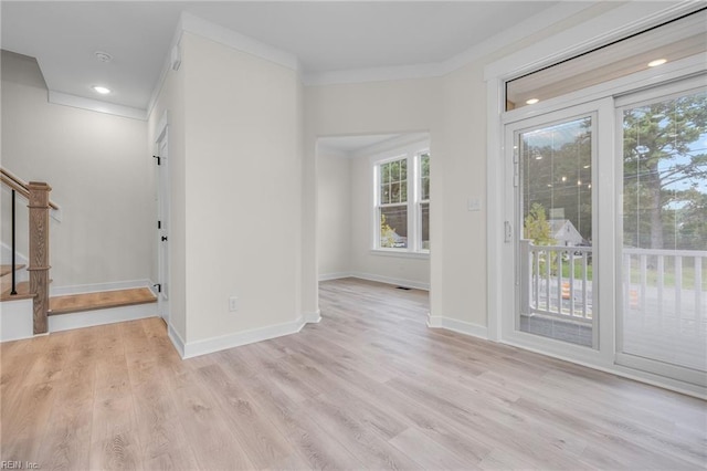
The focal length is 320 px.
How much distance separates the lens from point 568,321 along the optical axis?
8.57ft

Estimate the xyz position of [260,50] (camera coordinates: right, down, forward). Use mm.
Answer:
(-870, -1724, 2984)

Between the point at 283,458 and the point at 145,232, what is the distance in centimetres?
437

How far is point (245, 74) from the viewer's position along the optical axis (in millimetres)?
2922

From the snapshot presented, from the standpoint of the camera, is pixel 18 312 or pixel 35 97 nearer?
pixel 18 312

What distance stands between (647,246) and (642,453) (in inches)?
54.8

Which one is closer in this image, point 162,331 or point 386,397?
point 386,397

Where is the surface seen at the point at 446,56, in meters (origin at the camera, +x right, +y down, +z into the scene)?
(0.95, -1.81, 3.25)

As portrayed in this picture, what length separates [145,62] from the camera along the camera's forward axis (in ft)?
10.8

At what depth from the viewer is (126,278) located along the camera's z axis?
4.56 meters

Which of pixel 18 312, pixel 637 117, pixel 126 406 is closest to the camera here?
pixel 126 406

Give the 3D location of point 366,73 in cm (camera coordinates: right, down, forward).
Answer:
(14, -179, 354)

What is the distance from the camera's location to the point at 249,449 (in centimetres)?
153

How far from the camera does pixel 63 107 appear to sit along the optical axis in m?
4.12

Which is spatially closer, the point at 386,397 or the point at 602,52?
the point at 386,397

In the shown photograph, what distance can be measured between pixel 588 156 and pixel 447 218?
1.28 metres

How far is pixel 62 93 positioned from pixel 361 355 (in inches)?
194

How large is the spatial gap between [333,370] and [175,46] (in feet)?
9.89

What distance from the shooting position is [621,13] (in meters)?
2.21

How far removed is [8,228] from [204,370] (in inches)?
138

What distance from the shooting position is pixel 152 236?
4555mm

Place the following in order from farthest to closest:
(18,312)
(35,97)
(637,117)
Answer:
(35,97)
(18,312)
(637,117)

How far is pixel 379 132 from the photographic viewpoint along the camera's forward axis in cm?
357
